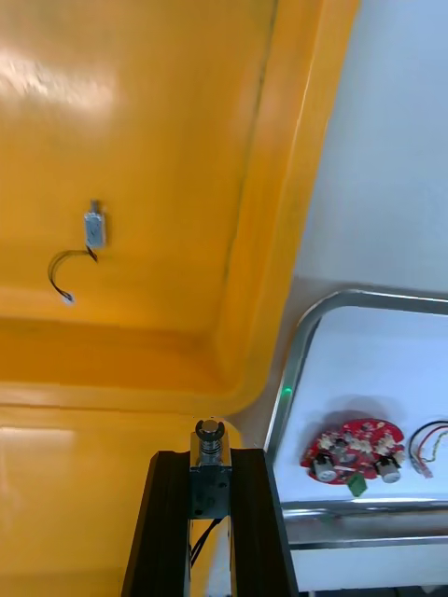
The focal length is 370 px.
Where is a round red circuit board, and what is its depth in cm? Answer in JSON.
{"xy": [349, 449], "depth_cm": 32.1}
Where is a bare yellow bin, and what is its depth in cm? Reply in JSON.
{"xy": [203, 154], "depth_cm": 22.8}
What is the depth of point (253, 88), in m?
0.22
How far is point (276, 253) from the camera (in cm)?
18.7
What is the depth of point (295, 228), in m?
0.18
